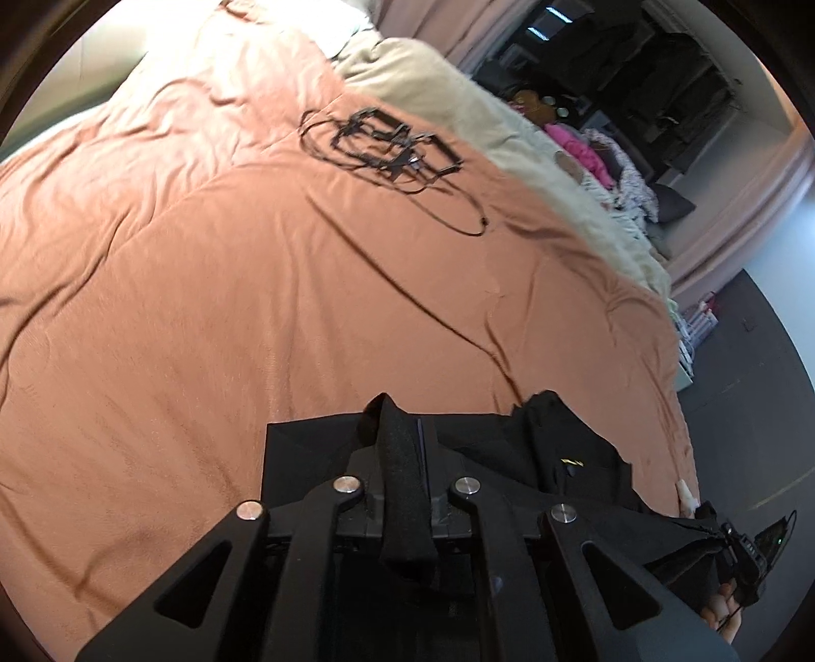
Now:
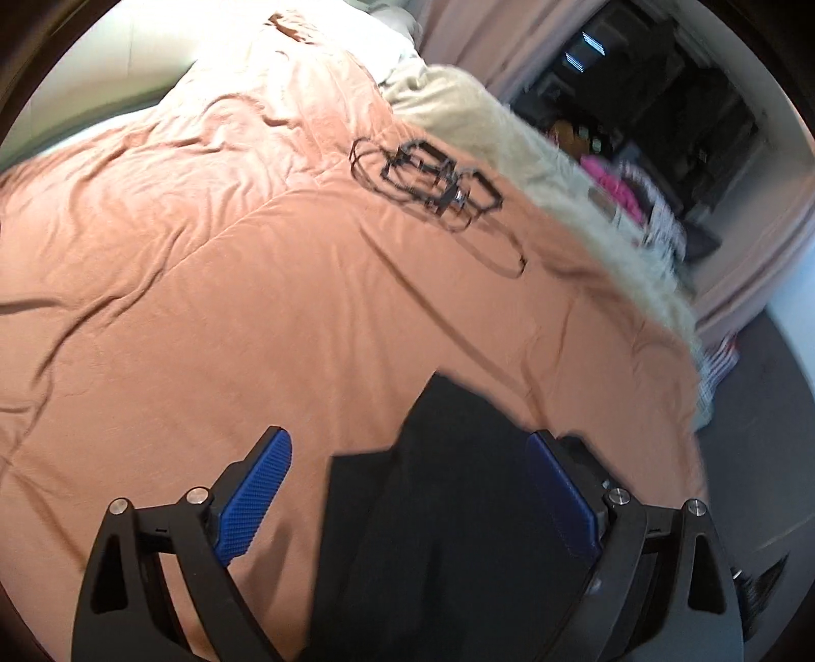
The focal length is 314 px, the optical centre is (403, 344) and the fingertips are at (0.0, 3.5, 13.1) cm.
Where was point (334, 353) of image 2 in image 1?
[275, 318]
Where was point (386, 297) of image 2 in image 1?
[332, 260]
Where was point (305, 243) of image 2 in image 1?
[248, 213]
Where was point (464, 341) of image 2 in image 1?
[419, 301]
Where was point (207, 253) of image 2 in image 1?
[149, 232]
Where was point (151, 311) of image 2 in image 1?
[95, 295]
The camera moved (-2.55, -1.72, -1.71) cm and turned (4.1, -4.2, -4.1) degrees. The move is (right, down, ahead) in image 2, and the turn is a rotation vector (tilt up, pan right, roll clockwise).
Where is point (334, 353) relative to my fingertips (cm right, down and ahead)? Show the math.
Same point in image 1: (275, 318)
Lens distortion: too large to triangulate
Depth by eye ≈ 25.8 cm
Right of the camera = (x − centre x) × depth ÷ focal length = (334 − 403) × 25.8 ÷ 314 = -5.7 cm
Down from the camera = (y − centre y) × depth ÷ focal length = (353 − 344) × 25.8 ÷ 314 = 0.7 cm
Offset = (right, down, depth) − fingertips = (-5.7, 0.7, 25.8) − (0.0, 3.5, 13.1) = (-5.7, -2.8, 12.7) cm
Would the fingertips close on that exact spot? no
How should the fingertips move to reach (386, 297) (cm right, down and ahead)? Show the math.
Same point in image 1: (332, 260)
Lens distortion: too large to triangulate
Depth by eye ≈ 32.8 cm
Right of the camera = (x − centre x) × depth ÷ focal length = (386 − 403) × 32.8 ÷ 314 = -1.8 cm
Down from the camera = (y − centre y) × depth ÷ focal length = (297 − 344) × 32.8 ÷ 314 = -4.9 cm
Offset = (right, down, depth) − fingertips = (-1.8, -4.9, 32.8) − (0.0, 3.5, 13.1) = (-1.8, -8.4, 19.7) cm
Would the fingertips close on that exact spot? no
